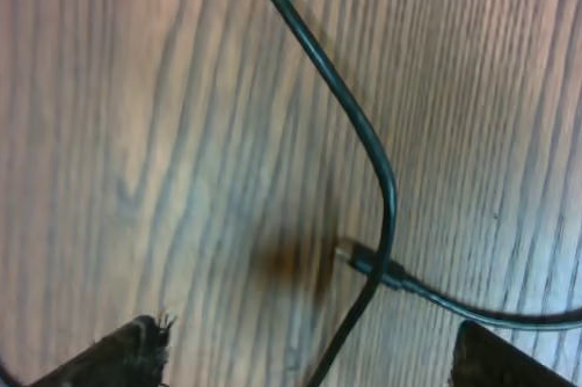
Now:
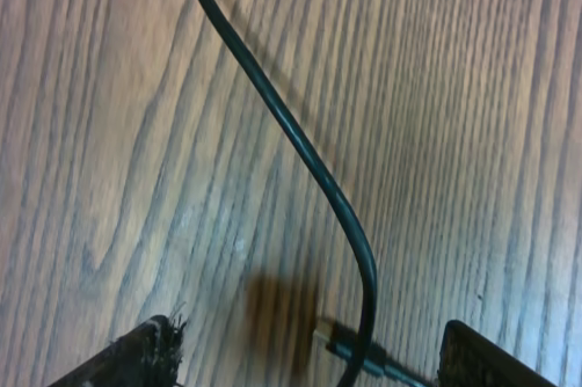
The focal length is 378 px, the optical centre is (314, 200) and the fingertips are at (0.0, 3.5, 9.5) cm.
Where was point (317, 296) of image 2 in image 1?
[338, 219]
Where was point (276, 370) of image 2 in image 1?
[302, 283]
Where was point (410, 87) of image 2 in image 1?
[431, 5]
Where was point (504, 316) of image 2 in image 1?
[518, 235]
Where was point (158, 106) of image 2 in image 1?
[177, 36]
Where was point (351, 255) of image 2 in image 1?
[371, 175]
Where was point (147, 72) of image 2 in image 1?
[164, 1]
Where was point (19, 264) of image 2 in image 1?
[59, 195]
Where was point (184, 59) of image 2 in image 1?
out of view
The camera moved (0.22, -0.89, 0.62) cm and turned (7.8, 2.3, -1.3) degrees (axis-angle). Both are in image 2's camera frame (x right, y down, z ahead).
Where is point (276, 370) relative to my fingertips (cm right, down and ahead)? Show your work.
Same point in image 1: (302, 283)
Lens distortion: small
Without the rotation = (302, 283) rotated by (-7.8, -2.3, 1.3) degrees = (283, 339)
Parallax in y = 339 - 370 = -31 px
Pixels from centre = 339 - 200 = 139 px
Depth = (focal length * move down - pixels from centre * move ahead) / parallax = (378 * (-0.89) - 139 * 0.62) / (-31) = (-336.42 - 86.18) / (-31) = -422.6 / (-31) = 13.6 cm
Right of the camera = (x - centre x) * depth / focal length = (276 - 314) * 13.6 / 378 = -1.4 cm
Down from the camera = (y - centre y) * depth / focal length = (370 - 200) * 13.6 / 378 = 6.1 cm
From the fingertips = (right, down, depth) - fingertips = (-1.4, 6.1, 13.6) - (0.0, 3.5, 9.5) = (-1.4, 2.6, 4.1) cm
Between the fingers? no
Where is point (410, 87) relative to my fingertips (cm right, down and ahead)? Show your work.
Same point in image 1: (431, 5)
Lens distortion: small
Without the rotation = (431, 5) rotated by (-7.8, -2.3, 1.3) degrees = (412, 70)
Parallax in y = 70 - 87 = -17 px
Pixels from centre = 70 - 200 = -130 px
Depth = (focal length * move down - pixels from centre * move ahead) / parallax = (378 * (-0.89) - (-130) * 0.62) / (-17) = (-336.42 - (-80.6)) / (-17) = -255.82 / (-17) = 15.0 cm
Right of the camera = (x - centre x) * depth / focal length = (410 - 314) * 15.0 / 378 = 3.8 cm
Down from the camera = (y - centre y) * depth / focal length = (87 - 200) * 15.0 / 378 = -4.5 cm
From the fingertips = (right, down, depth) - fingertips = (3.8, -4.5, 15.0) - (0.0, 3.5, 9.5) = (3.8, -8.0, 5.5) cm
Between the fingers? no
